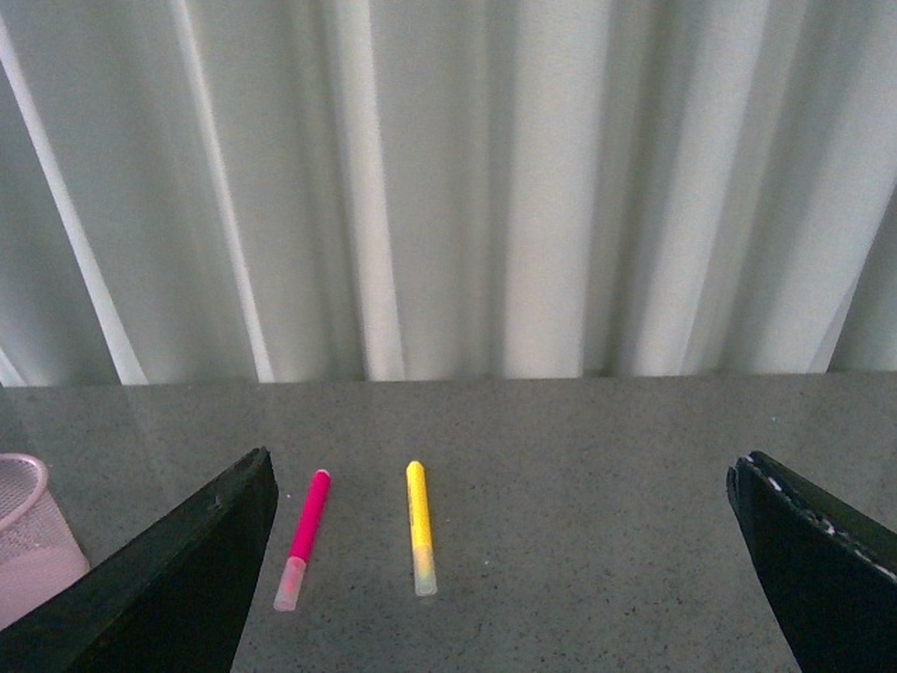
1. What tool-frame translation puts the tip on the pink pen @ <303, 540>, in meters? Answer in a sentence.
You'd move 0.124 m left, 0.284 m down and 0.226 m forward.
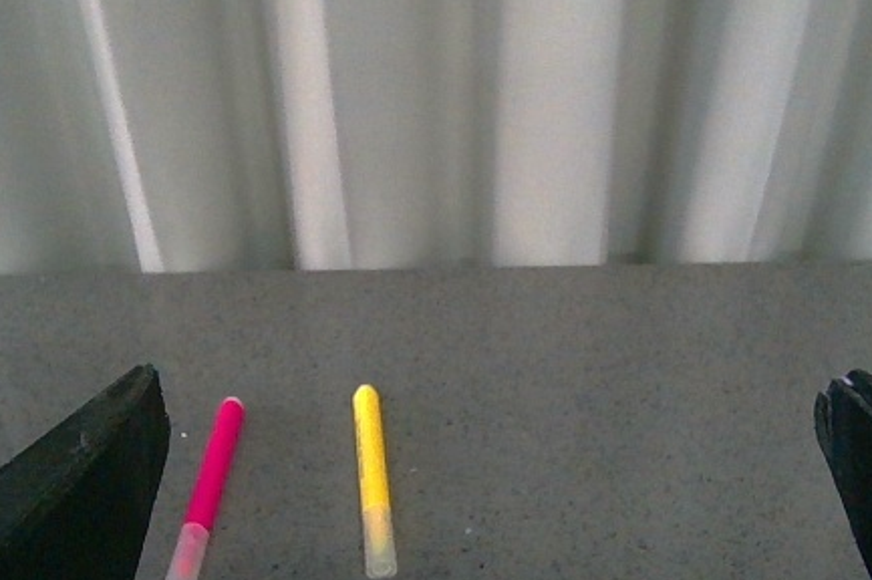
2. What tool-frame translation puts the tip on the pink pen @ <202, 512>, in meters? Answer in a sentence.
You'd move 0.124 m left, 0.284 m down and 0.216 m forward.
